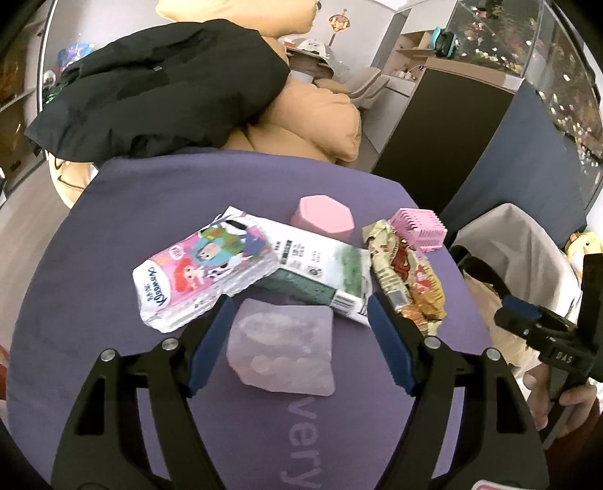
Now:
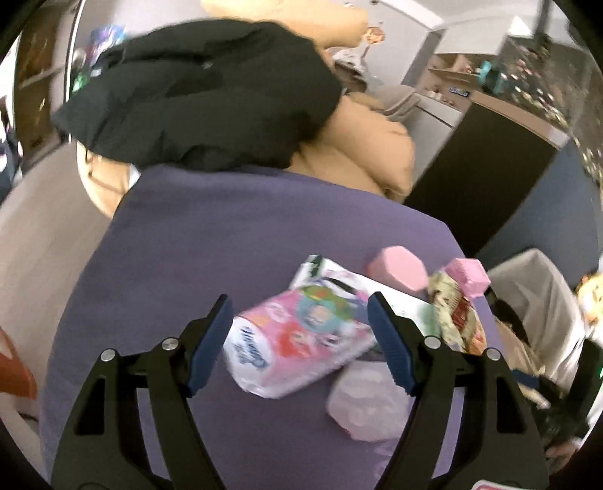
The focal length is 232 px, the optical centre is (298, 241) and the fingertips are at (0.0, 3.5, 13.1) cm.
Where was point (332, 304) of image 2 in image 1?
[222, 240]
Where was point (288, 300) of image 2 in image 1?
[187, 242]
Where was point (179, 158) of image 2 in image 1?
[127, 150]
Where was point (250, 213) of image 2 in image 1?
[179, 185]
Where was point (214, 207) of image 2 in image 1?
[150, 185]
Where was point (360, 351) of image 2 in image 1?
[242, 280]
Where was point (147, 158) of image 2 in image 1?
[101, 154]
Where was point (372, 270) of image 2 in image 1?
[293, 219]
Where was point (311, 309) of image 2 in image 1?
[204, 247]
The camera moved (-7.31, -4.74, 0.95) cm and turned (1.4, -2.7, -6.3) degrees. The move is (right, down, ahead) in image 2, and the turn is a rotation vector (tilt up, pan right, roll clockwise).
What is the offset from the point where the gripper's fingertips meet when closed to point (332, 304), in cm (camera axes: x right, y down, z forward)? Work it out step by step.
Same point in image 1: (222, 240)
Lens distortion: small
With the camera's turn undone = (222, 240) rotated by (-1.4, 2.7, 6.3) degrees = (234, 238)
Disparity in x = 234 - 332 = -98 px
Pixels from centre = 234 - 298 = -64 px
Depth = (focal length × move right - pixels from centre × move ahead) / disparity = (232 × (-7.31) - (-64) × 0.95) / (-98) = (-1695.92 - (-60.8)) / (-98) = -1635.12 / (-98) = 16.7 cm
Right of the camera ≈ 2.5 cm
Down from the camera ≈ 4.7 cm
Offset = (right, down, depth) - fingertips = (2.5, 4.7, 16.7) - (0.0, 3.5, 13.1) = (2.5, 1.2, 3.6) cm
Between the fingers? no
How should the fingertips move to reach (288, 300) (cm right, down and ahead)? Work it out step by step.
Same point in image 1: (187, 242)
Lens distortion: too large to triangulate
Depth by eye ≈ 16.4 cm
Right of the camera = (x - centre x) × depth / focal length = (288 - 298) × 16.4 / 232 = -0.7 cm
Down from the camera = (y - centre y) × depth / focal length = (300 - 241) × 16.4 / 232 = 4.2 cm
Offset = (right, down, depth) - fingertips = (-0.7, 4.2, 16.4) - (0.0, 3.5, 13.1) = (-0.7, 0.7, 3.3) cm
Between the fingers? no
